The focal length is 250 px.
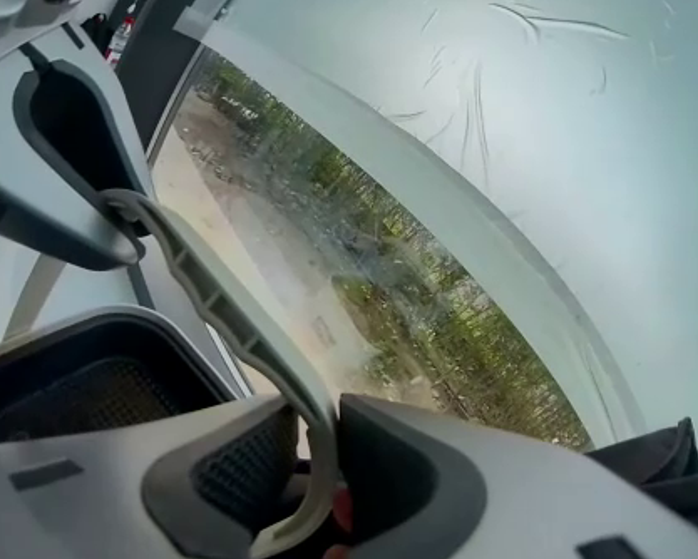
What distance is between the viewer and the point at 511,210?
17.0 cm

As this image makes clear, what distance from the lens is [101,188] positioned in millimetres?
93

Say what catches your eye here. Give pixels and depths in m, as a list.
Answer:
- handle [320, 469]: 0.090 m

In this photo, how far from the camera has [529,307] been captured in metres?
0.171

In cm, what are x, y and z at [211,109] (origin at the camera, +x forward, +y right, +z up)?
(42.8, -28.5, 36.4)

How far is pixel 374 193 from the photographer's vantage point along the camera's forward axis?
32.7 centimetres

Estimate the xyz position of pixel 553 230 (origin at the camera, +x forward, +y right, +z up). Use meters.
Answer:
(0.158, 0.149, 0.035)

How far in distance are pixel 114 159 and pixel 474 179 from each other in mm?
231

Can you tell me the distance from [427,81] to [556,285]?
193 mm

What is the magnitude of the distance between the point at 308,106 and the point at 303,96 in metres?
0.017

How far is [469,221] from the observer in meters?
0.184

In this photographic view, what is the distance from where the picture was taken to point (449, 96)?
0.175 meters

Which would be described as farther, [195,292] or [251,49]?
[251,49]

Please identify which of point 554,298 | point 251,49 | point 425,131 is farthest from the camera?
point 251,49

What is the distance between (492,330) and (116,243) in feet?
1.057

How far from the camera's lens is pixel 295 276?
0.471 m

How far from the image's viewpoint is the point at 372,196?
0.331m

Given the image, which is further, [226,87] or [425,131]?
[226,87]
